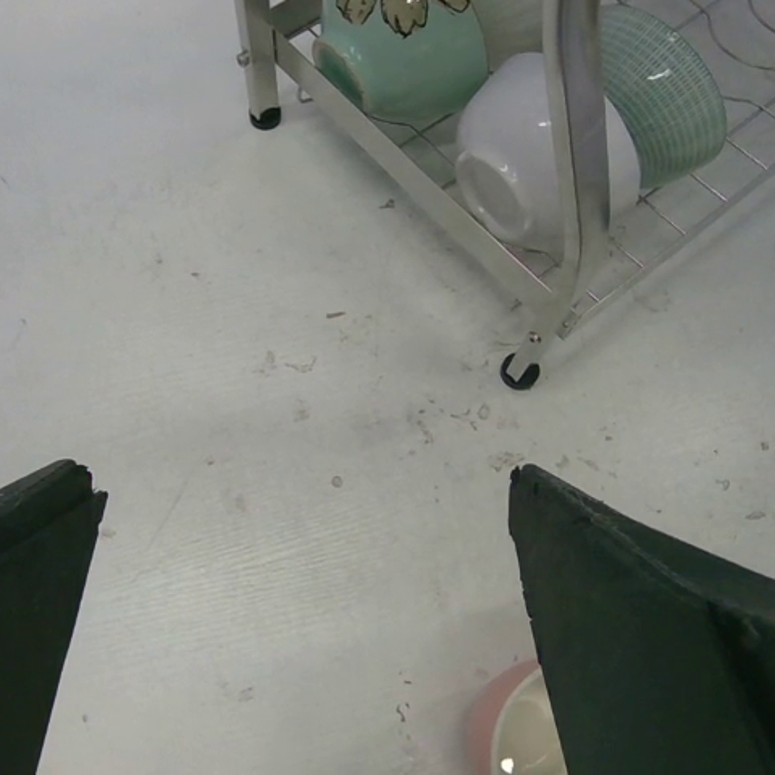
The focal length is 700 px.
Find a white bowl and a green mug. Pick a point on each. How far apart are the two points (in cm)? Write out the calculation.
White bowl: pixel (504, 165), depth: about 36.0 cm
Green mug: pixel (399, 52), depth: about 38.5 cm
Offset in the image plane: about 8.8 cm
Depth offset = 38.5 - 36.0 = 2.5 cm
Straight-line distance = sqrt(offset in the image plane^2 + depth offset^2) = sqrt(8.8^2 + 2.5^2) = 9.1 cm
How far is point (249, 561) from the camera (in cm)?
39.9
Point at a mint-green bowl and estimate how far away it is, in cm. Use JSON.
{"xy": [656, 76], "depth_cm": 36.2}
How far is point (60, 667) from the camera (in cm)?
13.0
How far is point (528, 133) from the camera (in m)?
0.351
